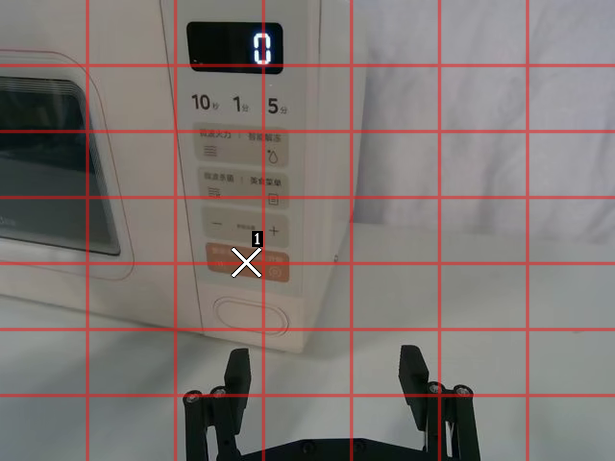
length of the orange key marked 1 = 0.058 m
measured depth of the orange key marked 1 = 0.253 m
